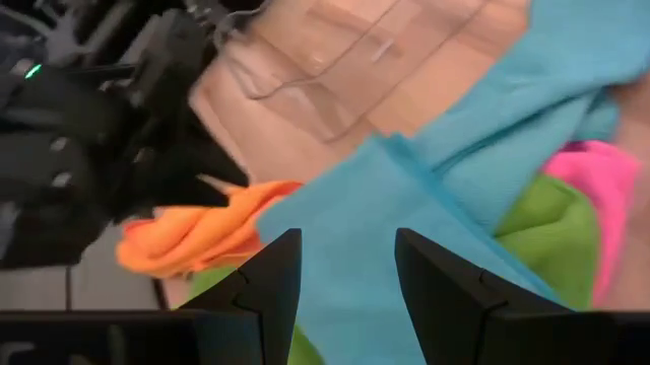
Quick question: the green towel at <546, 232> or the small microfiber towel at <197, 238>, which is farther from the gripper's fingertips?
the small microfiber towel
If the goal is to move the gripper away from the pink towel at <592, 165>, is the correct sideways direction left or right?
left
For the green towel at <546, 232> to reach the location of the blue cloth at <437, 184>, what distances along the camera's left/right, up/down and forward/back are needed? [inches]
2.0in left / 1.1in up / 1.3in forward
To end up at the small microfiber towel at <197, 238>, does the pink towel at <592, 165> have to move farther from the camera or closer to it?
farther
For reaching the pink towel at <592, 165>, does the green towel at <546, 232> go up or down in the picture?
up
